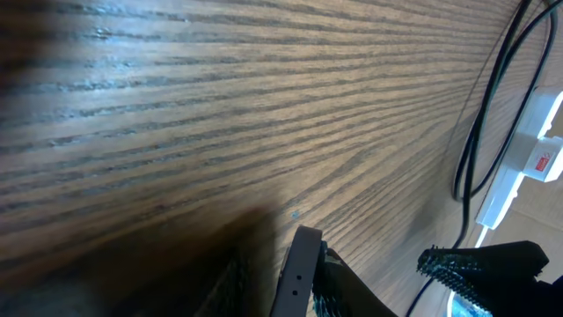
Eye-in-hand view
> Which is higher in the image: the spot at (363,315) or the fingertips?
the fingertips
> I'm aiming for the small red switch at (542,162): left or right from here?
right
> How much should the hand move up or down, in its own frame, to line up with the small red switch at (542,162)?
down 8.6 cm
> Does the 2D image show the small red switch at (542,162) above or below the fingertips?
above
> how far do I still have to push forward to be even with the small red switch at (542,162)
roughly 24.3 cm
